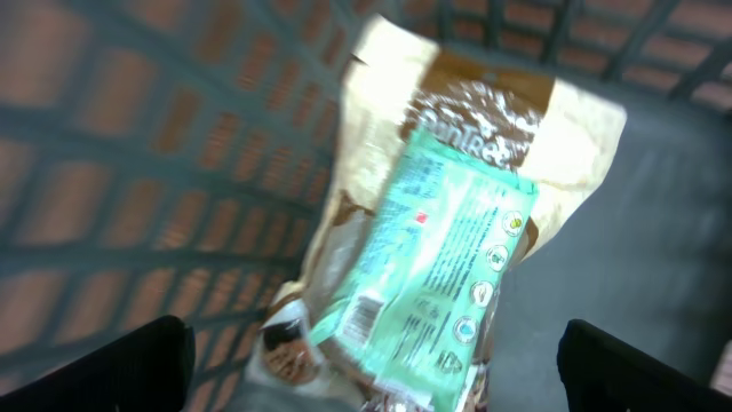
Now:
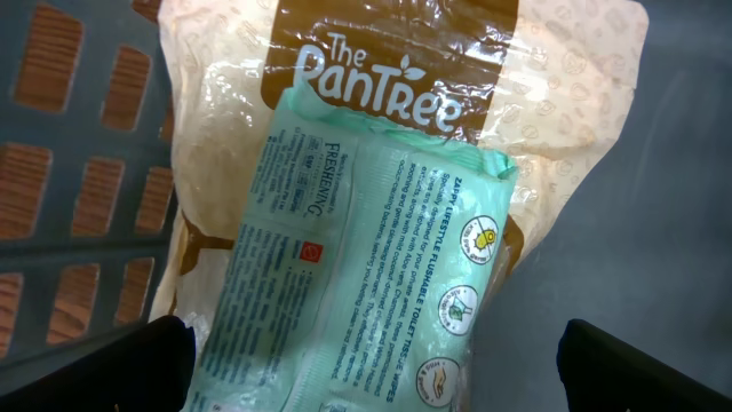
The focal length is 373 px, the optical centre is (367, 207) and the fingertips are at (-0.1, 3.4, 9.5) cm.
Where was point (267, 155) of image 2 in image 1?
[402, 164]
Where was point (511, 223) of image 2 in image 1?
[532, 222]
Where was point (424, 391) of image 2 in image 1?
[474, 297]
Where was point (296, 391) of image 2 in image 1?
[403, 290]
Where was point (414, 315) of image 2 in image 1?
[472, 258]
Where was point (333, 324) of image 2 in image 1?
[427, 258]
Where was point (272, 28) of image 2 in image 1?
[411, 98]
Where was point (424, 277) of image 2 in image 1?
[480, 238]
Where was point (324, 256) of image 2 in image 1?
[427, 220]
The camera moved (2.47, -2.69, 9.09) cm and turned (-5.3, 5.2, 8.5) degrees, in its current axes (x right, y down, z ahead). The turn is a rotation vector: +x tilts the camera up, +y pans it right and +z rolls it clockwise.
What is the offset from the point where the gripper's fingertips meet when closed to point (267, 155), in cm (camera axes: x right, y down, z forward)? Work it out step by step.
Match in image 1: (402, 164)
Lens distortion: small
With the camera's turn undone = (402, 164) rotated by (5.3, -5.2, -8.5) degrees = (359, 127)
Shift in x = 359 - 267 = 92 px
Pixels from centre = 359 - 367 = -8 px
Depth = (focal length × move right - pixels from centre × move ahead) / shift = (373 × 2.47 - (-8) × 9.09) / 92 = (921.31 - (-72.72)) / 92 = 994.03 / 92 = 10.8 cm
Right of the camera = (x - centre x) × depth / focal length = (267 - 367) × 10.8 / 373 = -2.9 cm
Down from the camera = (y - centre y) × depth / focal length = (155 - 207) × 10.8 / 373 = -1.5 cm
From the fingertips = (right, down, depth) - fingertips = (-2.9, -1.5, 10.8) - (-0.1, 3.4, 9.5) = (-2.8, -4.9, 1.3) cm
Between the fingers? no
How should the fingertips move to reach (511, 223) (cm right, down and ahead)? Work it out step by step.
Match in image 1: (532, 222)
Lens distortion: small
With the camera's turn undone = (532, 222) rotated by (5.3, -5.2, -8.5) degrees = (491, 166)
Shift in y = 166 - 223 = -57 px
Pixels from centre = 166 - 207 = -41 px
Depth = (focal length × move down - pixels from centre × move ahead) / shift = (373 × (-2.69) - (-41) × 9.09) / (-57) = (-1003.37 - (-372.69)) / (-57) = -630.68 / (-57) = 11.1 cm
Right of the camera = (x - centre x) × depth / focal length = (511 - 367) × 11.1 / 373 = 4.3 cm
Down from the camera = (y - centre y) × depth / focal length = (223 - 207) × 11.1 / 373 = 0.5 cm
From the fingertips = (right, down, depth) - fingertips = (4.3, 0.5, 11.1) - (-0.1, 3.4, 9.5) = (4.4, -2.9, 1.6) cm
Between the fingers? no
